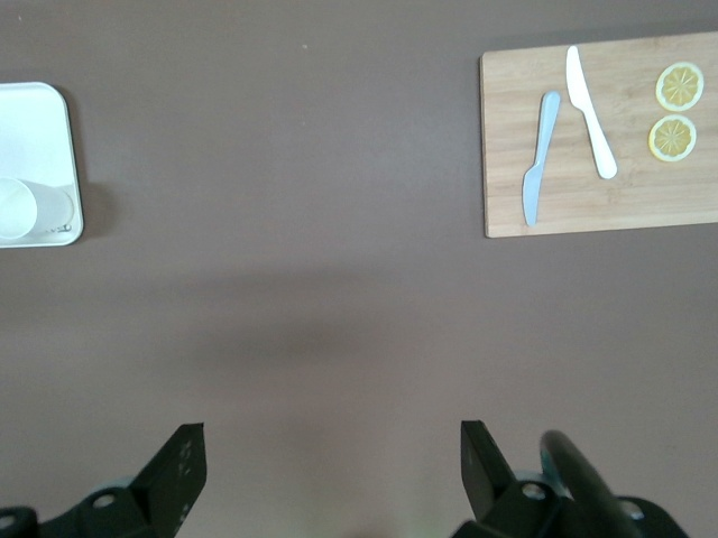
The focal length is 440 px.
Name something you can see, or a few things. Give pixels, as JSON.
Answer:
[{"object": "cup", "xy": [28, 211]}]

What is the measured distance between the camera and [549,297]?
60.6 cm

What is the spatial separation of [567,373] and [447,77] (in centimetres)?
44.5

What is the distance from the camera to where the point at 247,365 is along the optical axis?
25.05 inches

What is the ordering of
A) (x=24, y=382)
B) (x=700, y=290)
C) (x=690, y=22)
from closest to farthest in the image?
(x=690, y=22), (x=700, y=290), (x=24, y=382)

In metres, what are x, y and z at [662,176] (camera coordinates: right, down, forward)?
(0.398, -0.125, 0.569)

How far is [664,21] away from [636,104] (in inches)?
4.24

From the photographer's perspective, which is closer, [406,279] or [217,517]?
[406,279]

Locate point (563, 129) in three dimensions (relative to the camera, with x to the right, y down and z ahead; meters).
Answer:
(0.264, -0.185, 0.564)

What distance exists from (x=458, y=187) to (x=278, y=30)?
0.32 m

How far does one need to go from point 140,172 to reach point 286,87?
0.23 meters

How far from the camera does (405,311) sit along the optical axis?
24.26 inches

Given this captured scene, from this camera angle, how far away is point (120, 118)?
594mm

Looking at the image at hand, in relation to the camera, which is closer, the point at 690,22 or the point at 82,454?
the point at 690,22

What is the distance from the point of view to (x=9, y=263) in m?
0.63

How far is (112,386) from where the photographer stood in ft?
2.13

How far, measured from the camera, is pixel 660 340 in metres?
0.61

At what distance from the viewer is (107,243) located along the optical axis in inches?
24.41
